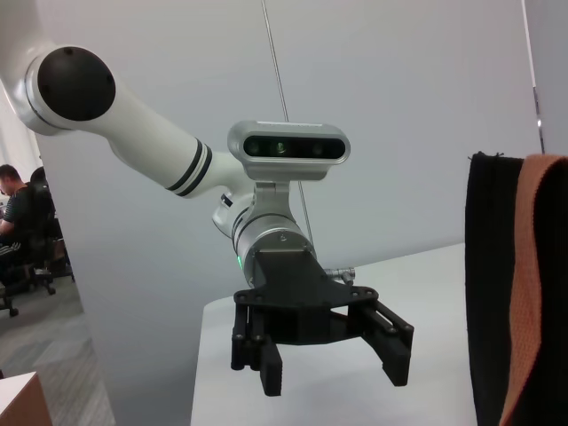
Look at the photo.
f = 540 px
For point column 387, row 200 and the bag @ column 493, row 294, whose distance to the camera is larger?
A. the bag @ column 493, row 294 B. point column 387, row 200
B.
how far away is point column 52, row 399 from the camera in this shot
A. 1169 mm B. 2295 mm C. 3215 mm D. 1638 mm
B.
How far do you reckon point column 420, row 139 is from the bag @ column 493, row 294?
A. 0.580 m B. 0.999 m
A.
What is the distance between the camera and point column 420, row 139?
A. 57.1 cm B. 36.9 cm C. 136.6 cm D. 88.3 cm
D.
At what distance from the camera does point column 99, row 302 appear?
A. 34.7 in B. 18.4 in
A.
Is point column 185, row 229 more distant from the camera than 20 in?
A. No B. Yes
B.
